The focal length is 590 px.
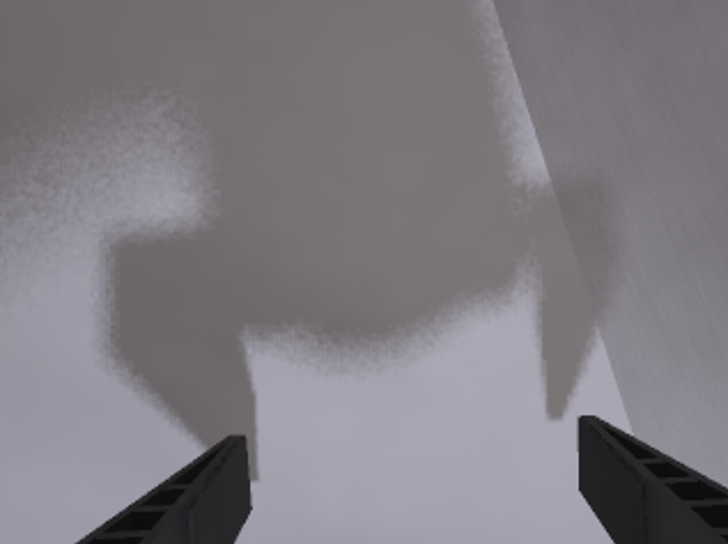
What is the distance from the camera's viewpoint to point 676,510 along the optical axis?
3.21 inches

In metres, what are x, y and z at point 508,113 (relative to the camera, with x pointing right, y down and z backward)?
(0.041, -0.045, -0.165)

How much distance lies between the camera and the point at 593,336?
0.157 metres

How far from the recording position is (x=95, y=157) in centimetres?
14.9

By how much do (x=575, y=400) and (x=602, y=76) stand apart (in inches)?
3.75

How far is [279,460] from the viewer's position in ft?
0.468

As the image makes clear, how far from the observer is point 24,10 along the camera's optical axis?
153 millimetres

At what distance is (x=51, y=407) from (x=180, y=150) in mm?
68

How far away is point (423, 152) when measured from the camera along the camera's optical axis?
160 millimetres

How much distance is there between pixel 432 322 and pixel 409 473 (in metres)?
0.038

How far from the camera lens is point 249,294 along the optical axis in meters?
0.148

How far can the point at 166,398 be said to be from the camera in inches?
5.59

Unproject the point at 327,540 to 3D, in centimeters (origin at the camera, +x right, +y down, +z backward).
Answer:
(-0.9, 6.4, -14.1)

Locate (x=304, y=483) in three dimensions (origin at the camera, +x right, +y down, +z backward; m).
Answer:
(-0.014, 0.051, -0.142)

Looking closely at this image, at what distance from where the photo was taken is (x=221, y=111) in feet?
0.509
